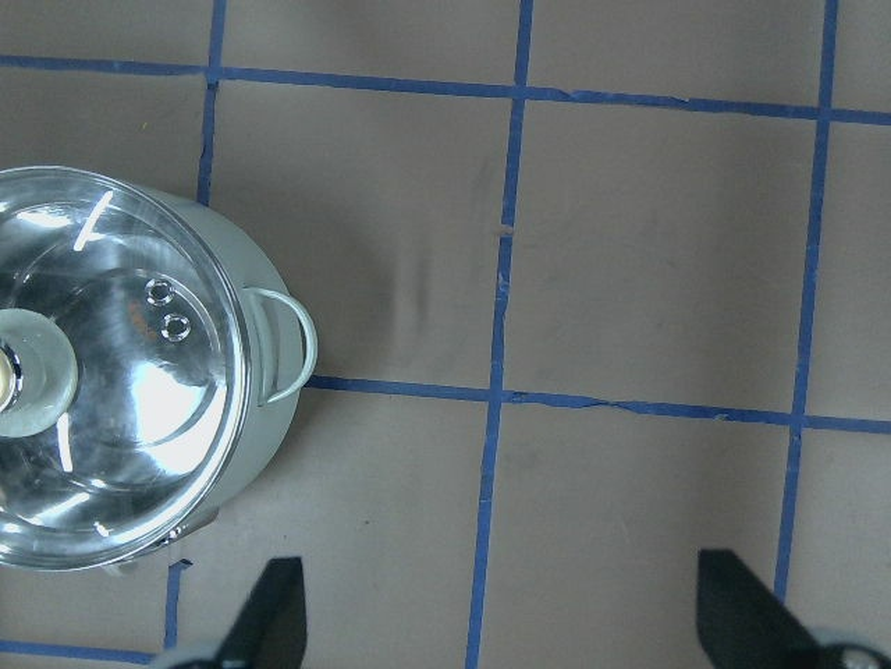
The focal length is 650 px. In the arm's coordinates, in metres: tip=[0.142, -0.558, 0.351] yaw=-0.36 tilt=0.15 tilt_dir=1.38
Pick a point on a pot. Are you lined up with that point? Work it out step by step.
Pot: at (159, 347)
Spot straight below the gripper: (477, 423)
Gap right in the image ≈ -0.233 m
Gap up in the image ≈ 0.064 m
Image right, in the arm's axes = (cos(yaw), sin(yaw)) = (cos(-0.36), sin(-0.36)) = (0.936, -0.352)
Image up, in the arm's axes = (-sin(yaw), cos(yaw)) = (0.352, 0.936)
Move = gap right * image right + gap up * image up = -0.233 * (0.936, -0.352) + 0.064 * (0.352, 0.936) = (-0.196, 0.142) m
Goal = tip + move = (0.142, -0.558) + (-0.196, 0.142) = (-0.054, -0.416) m
Distance to move = sqrt((-0.196)^2 + 0.142^2) = 0.242 m
Lined up (within 0.02 m)? 0.242 >= 0.02, so no
